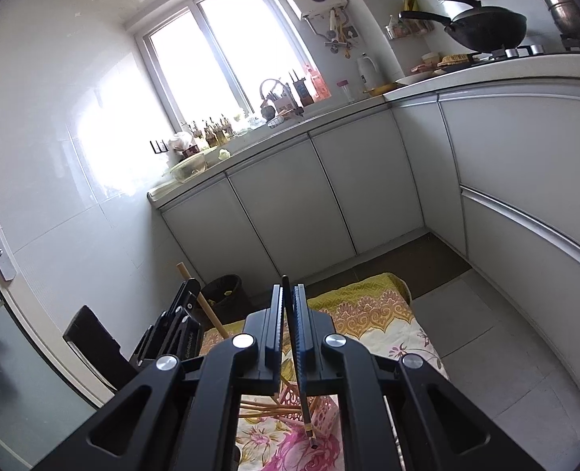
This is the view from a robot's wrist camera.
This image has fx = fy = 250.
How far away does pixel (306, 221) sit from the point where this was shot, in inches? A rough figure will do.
roughly 45 inches
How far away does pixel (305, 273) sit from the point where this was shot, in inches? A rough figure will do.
roughly 49 inches
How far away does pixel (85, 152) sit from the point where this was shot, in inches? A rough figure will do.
roughly 27 inches
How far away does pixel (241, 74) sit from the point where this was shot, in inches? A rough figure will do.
roughly 57 inches
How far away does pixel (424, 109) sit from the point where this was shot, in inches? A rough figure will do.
roughly 27 inches
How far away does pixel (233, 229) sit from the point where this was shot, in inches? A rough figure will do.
roughly 45 inches
